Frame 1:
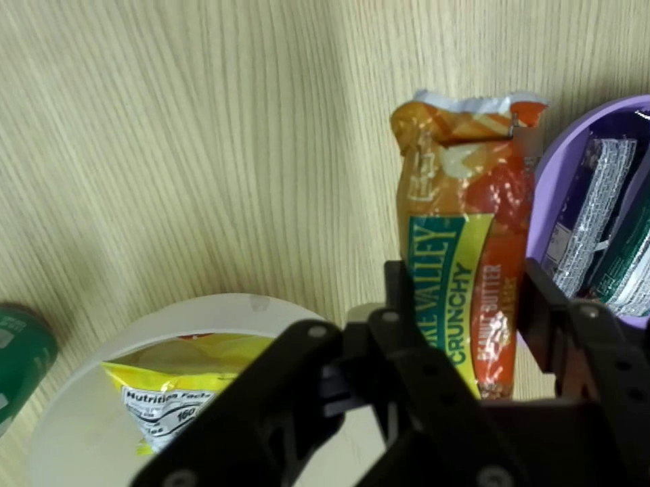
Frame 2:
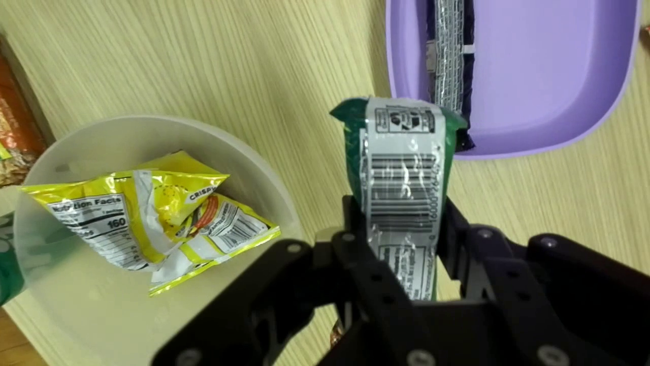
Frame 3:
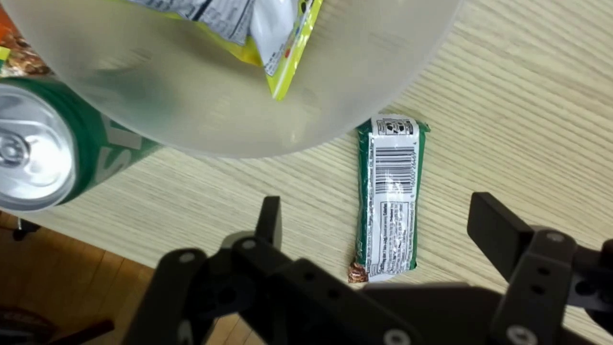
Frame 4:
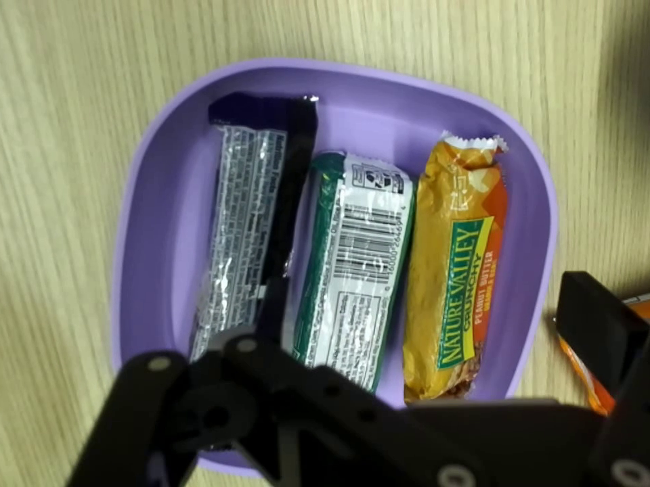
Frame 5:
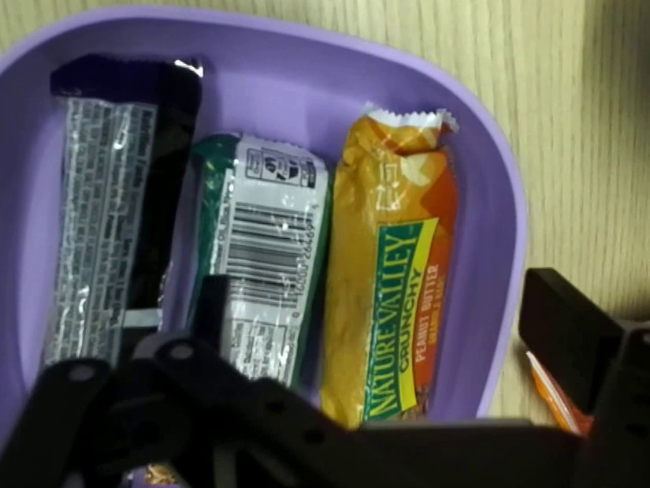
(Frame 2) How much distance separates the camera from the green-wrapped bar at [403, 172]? 5.6 in
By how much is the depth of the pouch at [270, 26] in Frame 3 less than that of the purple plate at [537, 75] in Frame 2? 5.0 in
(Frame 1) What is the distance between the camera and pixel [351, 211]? 12.1 in
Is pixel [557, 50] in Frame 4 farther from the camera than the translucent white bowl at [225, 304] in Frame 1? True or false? False
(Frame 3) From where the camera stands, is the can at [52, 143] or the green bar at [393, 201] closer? The can
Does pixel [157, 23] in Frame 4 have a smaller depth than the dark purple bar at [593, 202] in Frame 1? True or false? True
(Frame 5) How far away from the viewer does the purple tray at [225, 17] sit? 6.3 in
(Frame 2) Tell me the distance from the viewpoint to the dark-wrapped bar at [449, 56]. 11.0 in
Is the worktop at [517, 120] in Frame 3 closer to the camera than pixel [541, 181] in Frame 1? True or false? True
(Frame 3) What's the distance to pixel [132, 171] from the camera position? 9.9 in
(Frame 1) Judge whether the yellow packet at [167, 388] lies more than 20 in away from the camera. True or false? False
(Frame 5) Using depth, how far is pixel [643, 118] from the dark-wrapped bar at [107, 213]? 7.7 in
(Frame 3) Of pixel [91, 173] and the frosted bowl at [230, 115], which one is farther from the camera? The frosted bowl at [230, 115]
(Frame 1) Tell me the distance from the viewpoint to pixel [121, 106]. 10.8 in
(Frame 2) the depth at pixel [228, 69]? 12.1 in
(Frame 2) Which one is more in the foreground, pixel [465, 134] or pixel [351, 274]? Pixel [351, 274]
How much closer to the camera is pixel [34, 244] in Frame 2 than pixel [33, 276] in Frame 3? 32.4 in
